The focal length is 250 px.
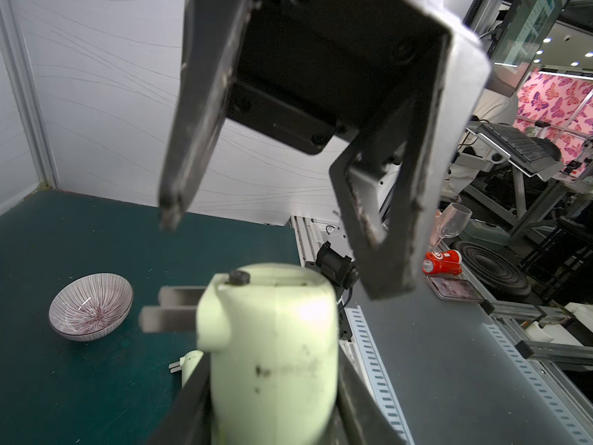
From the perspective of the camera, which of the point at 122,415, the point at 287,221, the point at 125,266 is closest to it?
the point at 122,415

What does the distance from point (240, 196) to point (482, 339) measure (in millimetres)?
710

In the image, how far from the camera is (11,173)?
0.537 m

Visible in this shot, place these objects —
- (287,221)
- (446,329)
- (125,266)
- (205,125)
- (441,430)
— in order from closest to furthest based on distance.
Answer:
(205,125) → (441,430) → (125,266) → (446,329) → (287,221)

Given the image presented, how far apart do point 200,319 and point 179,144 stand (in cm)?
4.3

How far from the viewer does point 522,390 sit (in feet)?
1.846

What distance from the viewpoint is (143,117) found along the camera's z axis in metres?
0.610

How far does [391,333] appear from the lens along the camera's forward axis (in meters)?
0.576

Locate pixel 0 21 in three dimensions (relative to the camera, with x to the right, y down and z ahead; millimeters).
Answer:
(-628, -399, 452)

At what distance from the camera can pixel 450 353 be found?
0.581 meters

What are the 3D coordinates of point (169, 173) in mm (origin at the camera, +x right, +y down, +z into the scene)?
(-32, -11, 59)

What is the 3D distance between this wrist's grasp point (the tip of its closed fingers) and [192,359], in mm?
350

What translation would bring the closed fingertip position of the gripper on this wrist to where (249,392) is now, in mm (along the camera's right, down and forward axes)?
(-2, -7, -33)

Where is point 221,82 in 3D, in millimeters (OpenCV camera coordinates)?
(-21, -36, 65)

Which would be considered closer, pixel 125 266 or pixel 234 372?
pixel 234 372

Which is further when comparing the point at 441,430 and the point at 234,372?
the point at 441,430

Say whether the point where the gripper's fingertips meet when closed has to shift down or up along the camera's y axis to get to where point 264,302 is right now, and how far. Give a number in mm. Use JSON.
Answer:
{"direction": "up", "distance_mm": 28}

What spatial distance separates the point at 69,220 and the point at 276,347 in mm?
733

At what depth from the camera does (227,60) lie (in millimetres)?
66

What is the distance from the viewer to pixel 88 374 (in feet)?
1.130

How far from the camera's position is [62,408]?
30.9 cm

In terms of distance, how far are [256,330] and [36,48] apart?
83.2cm

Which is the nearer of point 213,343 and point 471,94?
point 213,343

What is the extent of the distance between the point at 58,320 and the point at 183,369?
208mm

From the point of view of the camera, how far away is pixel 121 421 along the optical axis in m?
0.320

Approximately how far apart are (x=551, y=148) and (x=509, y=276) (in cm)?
61.5

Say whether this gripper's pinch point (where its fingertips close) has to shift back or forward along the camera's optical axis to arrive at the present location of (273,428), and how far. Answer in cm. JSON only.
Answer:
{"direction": "back", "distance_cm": 3.2}
